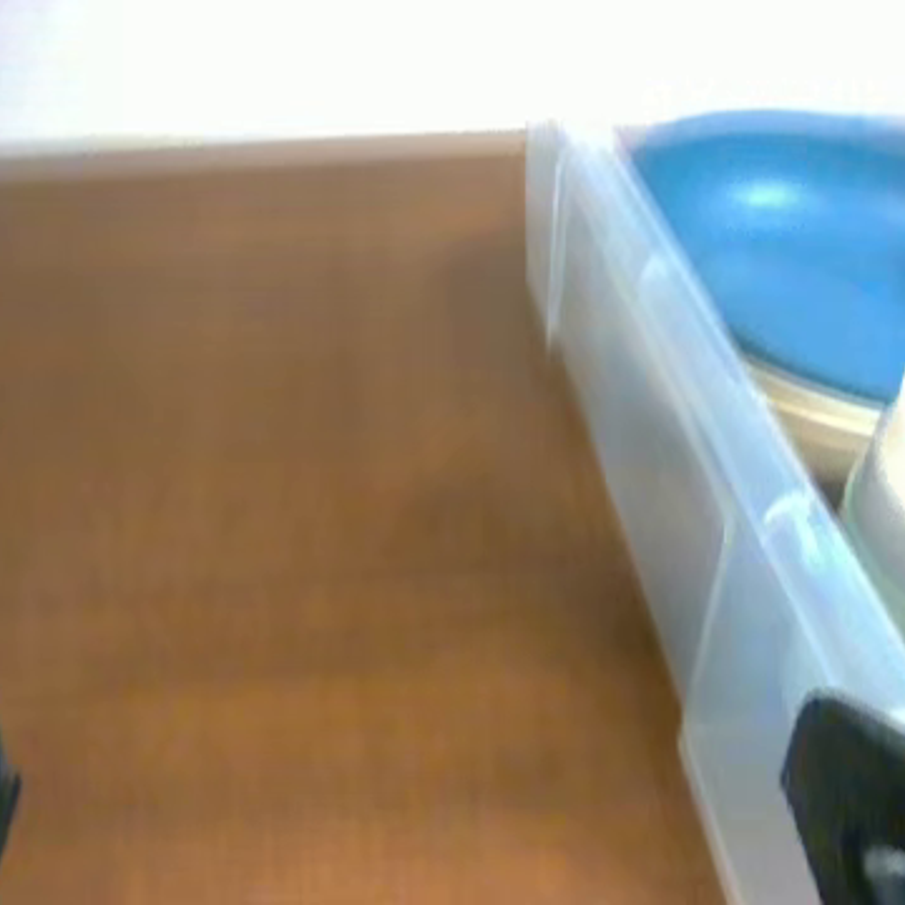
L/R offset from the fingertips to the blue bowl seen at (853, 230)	22 centimeters right
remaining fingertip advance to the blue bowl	33 centimeters
